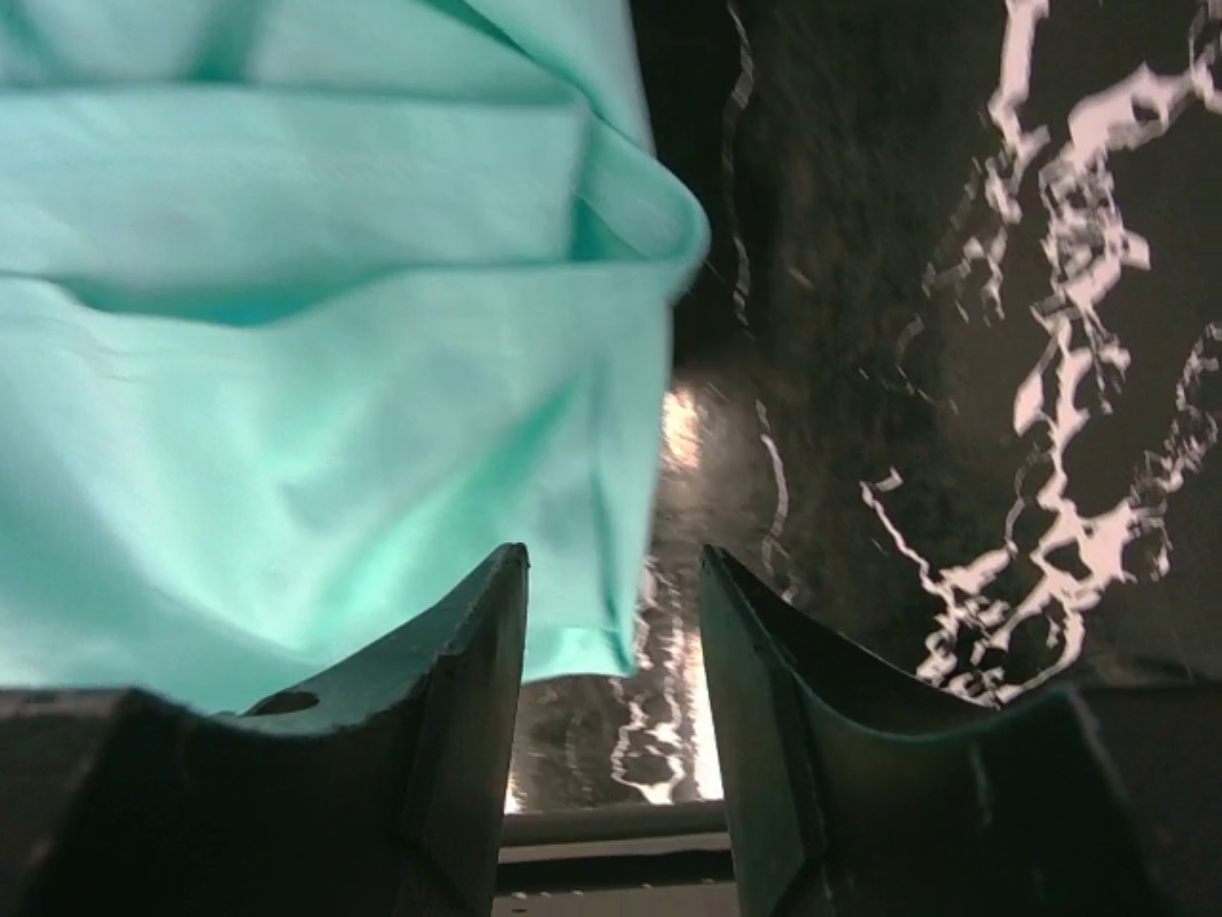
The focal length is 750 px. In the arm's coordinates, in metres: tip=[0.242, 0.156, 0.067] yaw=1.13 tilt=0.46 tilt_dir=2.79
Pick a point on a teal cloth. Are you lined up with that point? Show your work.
Teal cloth: at (350, 258)
Where the gripper would land: (617, 485)
Error right in the image ≈ -0.055 m
Error up in the image ≈ 0.056 m
Image right, in the arm's axes = (cos(yaw), sin(yaw)) = (cos(1.13), sin(1.13)) = (0.427, 0.904)
Image up, in the arm's axes = (-sin(yaw), cos(yaw)) = (-0.904, 0.427)
Move = error right × image right + error up × image up = -0.055 × (0.427, 0.904) + 0.056 × (-0.904, 0.427) = (-0.074, -0.026) m
Goal = tip + move = (0.242, 0.156) + (-0.074, -0.026) = (0.168, 0.130) m
Length of the move = √((-0.074)² + (-0.026)²) = 0.078 m
Lined up (within 0.02 m)? 0.078 ≥ 0.02, so no
